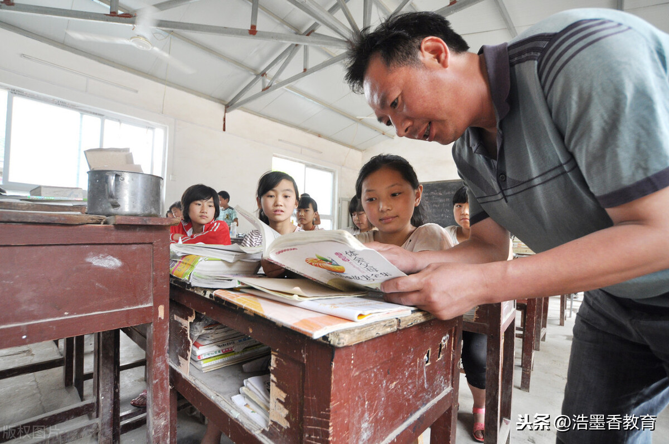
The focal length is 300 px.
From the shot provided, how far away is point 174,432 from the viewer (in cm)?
97

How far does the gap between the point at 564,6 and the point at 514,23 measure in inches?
21.2

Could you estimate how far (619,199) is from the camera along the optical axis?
44 cm

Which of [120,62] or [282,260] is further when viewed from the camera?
[120,62]

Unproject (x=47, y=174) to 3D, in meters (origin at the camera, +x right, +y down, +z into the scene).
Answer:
(-3.99, -0.66, 4.20)

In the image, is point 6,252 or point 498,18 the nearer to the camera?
point 6,252

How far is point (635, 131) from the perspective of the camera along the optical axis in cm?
42

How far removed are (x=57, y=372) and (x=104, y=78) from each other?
4225 mm

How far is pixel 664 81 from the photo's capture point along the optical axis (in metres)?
0.43

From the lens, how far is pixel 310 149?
7473 mm

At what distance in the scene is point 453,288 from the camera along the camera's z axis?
514 millimetres

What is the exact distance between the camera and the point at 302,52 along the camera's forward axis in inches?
203

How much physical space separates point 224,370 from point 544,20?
44.6 inches

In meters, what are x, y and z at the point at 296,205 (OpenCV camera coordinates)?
(-0.26, -0.11, 2.04)

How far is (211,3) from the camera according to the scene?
12.7ft

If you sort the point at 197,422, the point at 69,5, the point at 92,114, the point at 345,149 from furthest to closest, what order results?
1. the point at 345,149
2. the point at 92,114
3. the point at 69,5
4. the point at 197,422

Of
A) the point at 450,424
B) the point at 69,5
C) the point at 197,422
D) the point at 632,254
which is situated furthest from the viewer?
the point at 69,5

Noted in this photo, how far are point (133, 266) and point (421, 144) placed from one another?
7942mm

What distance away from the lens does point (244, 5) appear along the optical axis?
4.02m

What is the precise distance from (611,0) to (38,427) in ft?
19.5

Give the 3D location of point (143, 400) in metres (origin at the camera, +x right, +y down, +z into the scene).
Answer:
(-1.02, 0.96, 1.62)

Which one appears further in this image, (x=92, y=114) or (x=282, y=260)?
(x=92, y=114)
